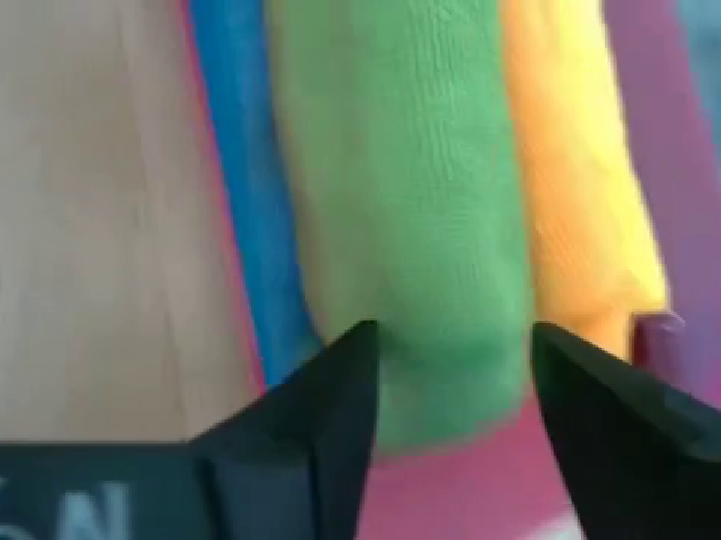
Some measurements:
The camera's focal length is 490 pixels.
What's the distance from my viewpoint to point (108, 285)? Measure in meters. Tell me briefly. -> Somewhere near 0.156 metres.
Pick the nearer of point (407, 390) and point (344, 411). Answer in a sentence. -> Point (344, 411) is nearer the lens.
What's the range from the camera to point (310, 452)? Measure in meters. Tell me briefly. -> Around 0.063 metres.
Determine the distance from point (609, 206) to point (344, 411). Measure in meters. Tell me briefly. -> roughly 0.132 metres
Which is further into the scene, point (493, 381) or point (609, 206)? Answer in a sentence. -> Point (609, 206) is further away.
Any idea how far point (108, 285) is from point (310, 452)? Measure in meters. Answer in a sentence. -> I get 0.118 metres.
